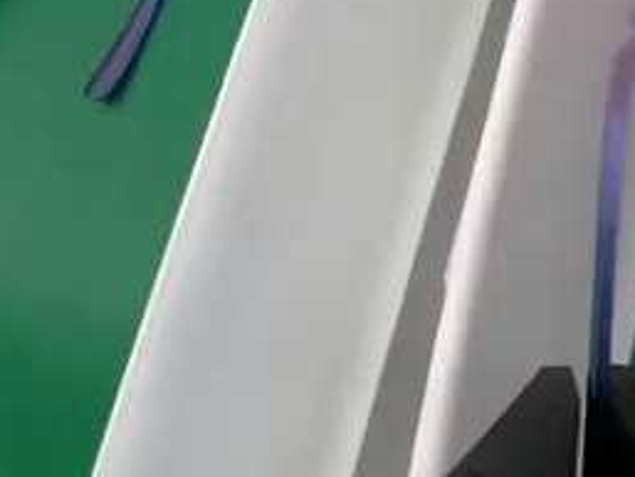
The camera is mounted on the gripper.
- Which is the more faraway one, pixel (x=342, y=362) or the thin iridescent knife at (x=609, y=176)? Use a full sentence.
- Looking at pixel (x=342, y=362) and the thin iridescent knife at (x=609, y=176), the one further back is pixel (x=342, y=362).
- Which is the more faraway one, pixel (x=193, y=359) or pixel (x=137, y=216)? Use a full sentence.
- Looking at pixel (x=193, y=359) and pixel (x=137, y=216), the one further back is pixel (x=137, y=216).
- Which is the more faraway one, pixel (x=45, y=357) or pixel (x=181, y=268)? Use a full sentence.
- Looking at pixel (x=45, y=357) and pixel (x=181, y=268), the one further back is pixel (x=45, y=357).
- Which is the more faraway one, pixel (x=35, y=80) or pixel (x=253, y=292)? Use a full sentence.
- Looking at pixel (x=35, y=80) and pixel (x=253, y=292), the one further back is pixel (x=35, y=80).
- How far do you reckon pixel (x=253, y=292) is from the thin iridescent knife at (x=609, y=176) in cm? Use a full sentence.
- In the real scene, pixel (x=253, y=292) and the thin iridescent knife at (x=609, y=176) are separated by 7.2 centimeters, point to point.
